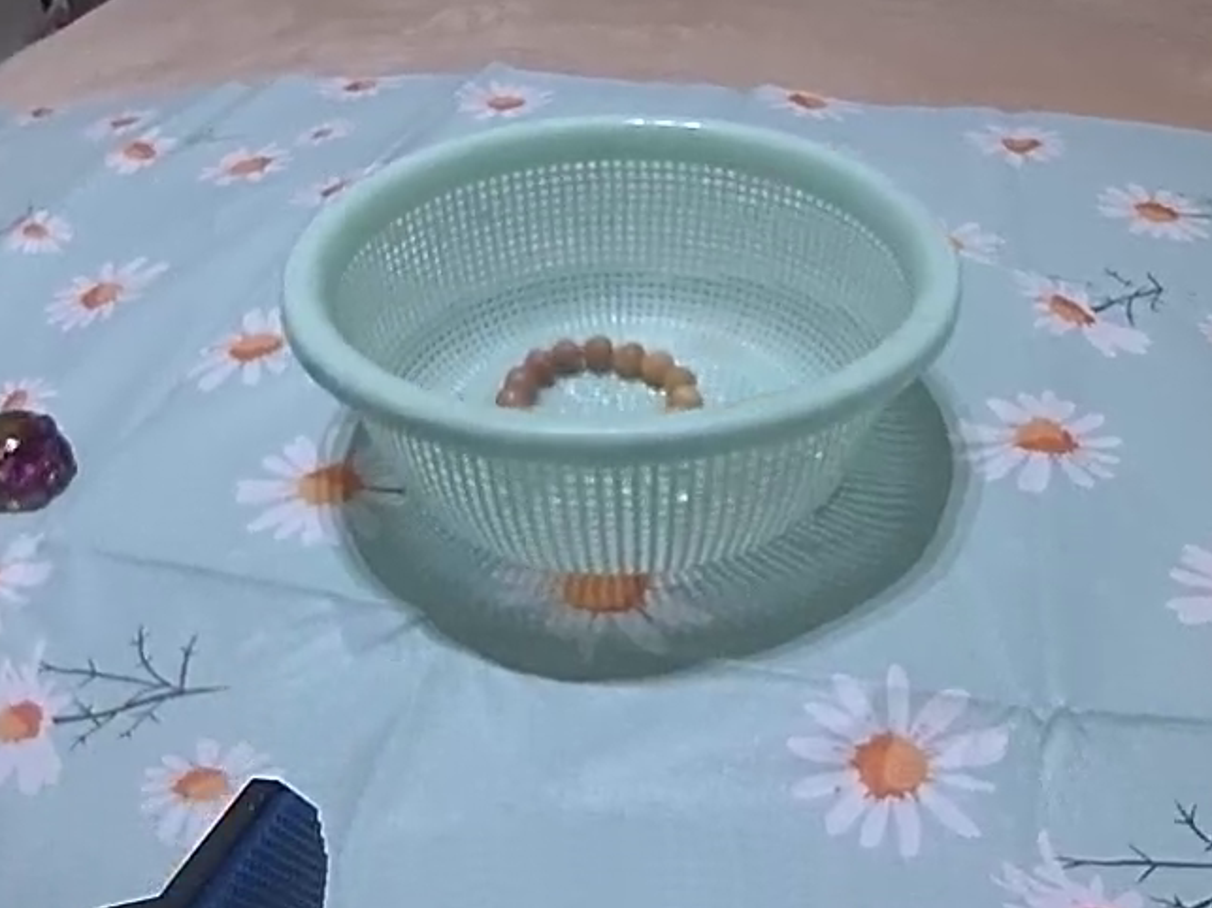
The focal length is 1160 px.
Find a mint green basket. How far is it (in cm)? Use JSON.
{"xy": [771, 262], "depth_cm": 43.9}
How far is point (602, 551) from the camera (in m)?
0.324
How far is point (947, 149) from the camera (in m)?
0.613
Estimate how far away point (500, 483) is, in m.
0.301
